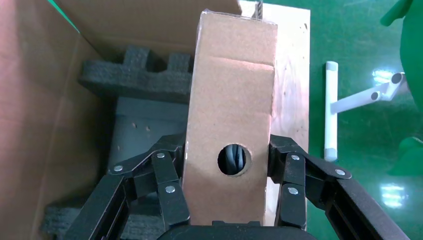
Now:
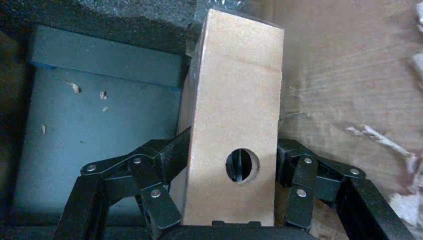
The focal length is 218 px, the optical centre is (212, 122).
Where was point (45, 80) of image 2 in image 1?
[120, 122]
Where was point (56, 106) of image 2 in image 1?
[124, 135]
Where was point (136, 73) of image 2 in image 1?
[165, 116]
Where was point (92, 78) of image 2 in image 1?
[142, 120]
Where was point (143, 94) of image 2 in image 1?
[169, 127]
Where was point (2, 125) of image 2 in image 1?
[101, 145]
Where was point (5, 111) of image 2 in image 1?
[102, 139]
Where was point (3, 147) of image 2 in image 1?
[101, 157]
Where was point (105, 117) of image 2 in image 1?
[148, 140]
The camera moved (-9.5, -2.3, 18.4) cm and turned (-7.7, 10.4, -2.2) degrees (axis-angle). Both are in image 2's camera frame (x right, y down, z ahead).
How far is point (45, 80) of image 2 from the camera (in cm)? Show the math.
Same point in image 1: (120, 122)
Lens distortion: small
Corrected for the turn = (120, 122) rotated by (7.7, -10.4, 2.2) degrees = (68, 86)
Shift in x = 68 - 45 = 23 px
Pixels from centre = 68 - 212 = -144 px
Depth = (focal length * move right - pixels from centre * move ahead) / shift = (218 * (-9.5) - (-144) * 18.4) / 23 = (-2071 - (-2649.6)) / 23 = 578.6 / 23 = 25.2 cm
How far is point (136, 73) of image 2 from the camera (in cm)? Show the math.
Same point in image 1: (165, 116)
Lens distortion: small
Corrected for the turn = (165, 116) rotated by (7.7, -10.4, 2.2) degrees = (121, 82)
Shift in x = 121 - 136 = -15 px
Pixels from centre = 121 - 212 = -91 px
Depth = (focal length * move right - pixels from centre * move ahead) / shift = (218 * (-9.5) - (-91) * 18.4) / (-15) = (-2071 - (-1674.4)) / (-15) = -396.6 / (-15) = 26.4 cm
